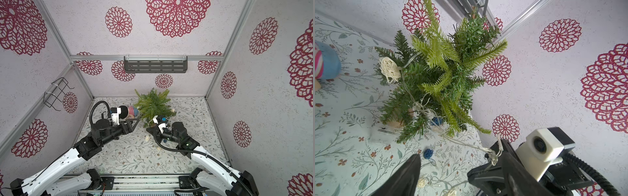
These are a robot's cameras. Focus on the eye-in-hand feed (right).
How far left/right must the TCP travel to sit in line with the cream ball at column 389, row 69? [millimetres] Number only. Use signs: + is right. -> -123
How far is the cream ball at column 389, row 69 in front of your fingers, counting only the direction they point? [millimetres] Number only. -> 120
